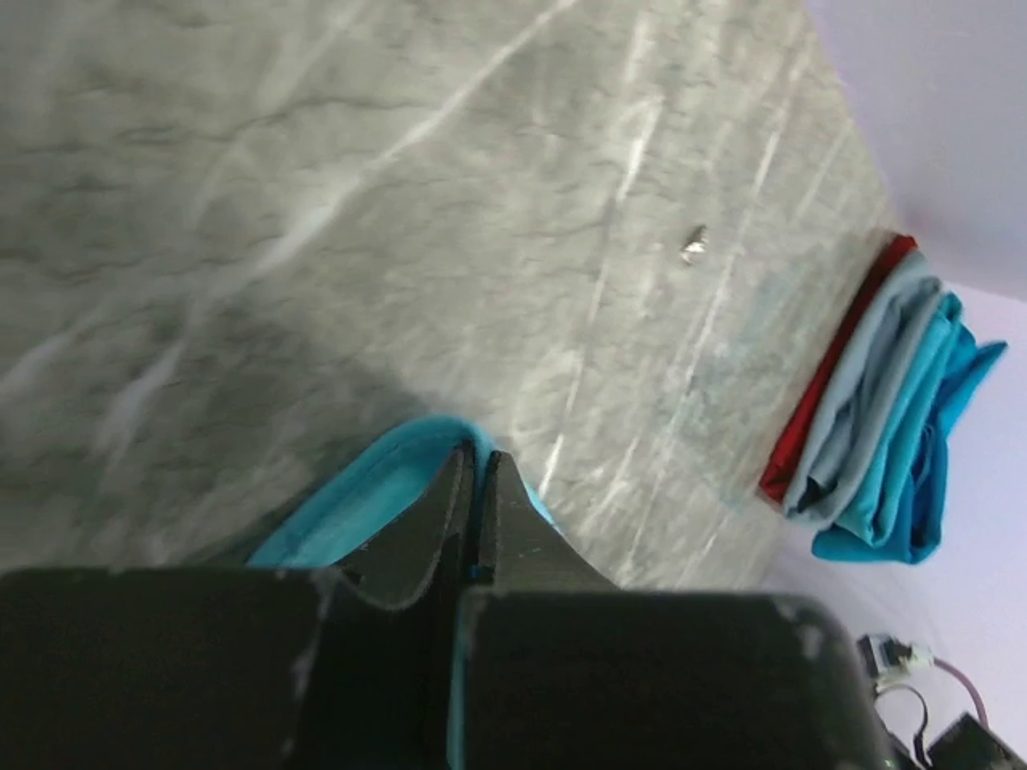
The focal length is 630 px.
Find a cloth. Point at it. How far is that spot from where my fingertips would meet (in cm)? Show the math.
Where the fingertips would meet: pixel (486, 463), depth ≈ 14.9 cm
Cloth: pixel (782, 464), depth ≈ 49.2 cm
Forward = object depth − fingertip depth = 49.2 − 14.9 = 34.3 cm
Right of the fingertips ≈ 21.9 cm
Down from the fingertips ≈ 4.2 cm
Distance = √(forward² + right² + down²) = √(34.3² + 21.9² + 4.2²) = 40.9 cm
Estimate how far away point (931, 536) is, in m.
0.472
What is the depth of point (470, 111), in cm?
12.9
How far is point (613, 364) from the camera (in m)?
0.224
